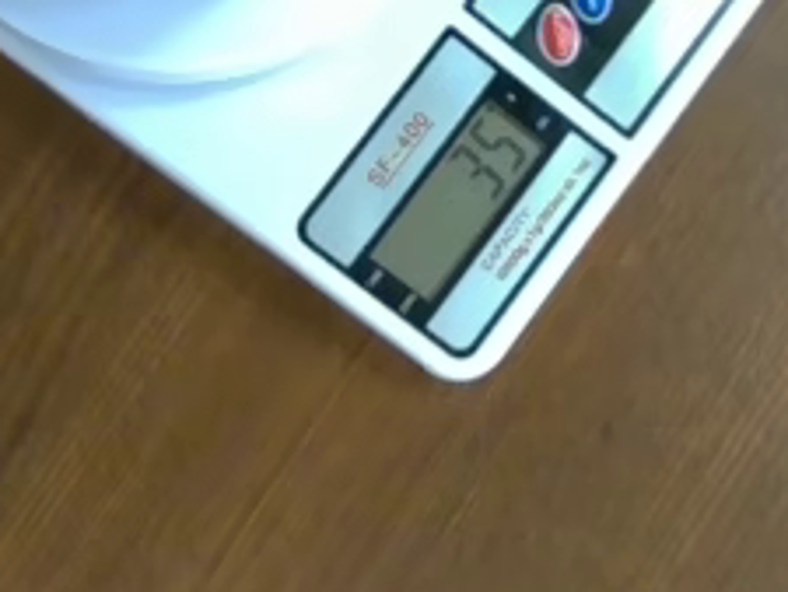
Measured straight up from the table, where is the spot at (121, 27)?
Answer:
Approx. 0.040 m
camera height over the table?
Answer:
Approx. 0.308 m
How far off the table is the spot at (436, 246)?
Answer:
Approx. 0.019 m
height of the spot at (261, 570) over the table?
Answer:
Approx. 0.000 m
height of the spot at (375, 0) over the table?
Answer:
Approx. 0.029 m
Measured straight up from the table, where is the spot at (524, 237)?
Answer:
Approx. 0.017 m
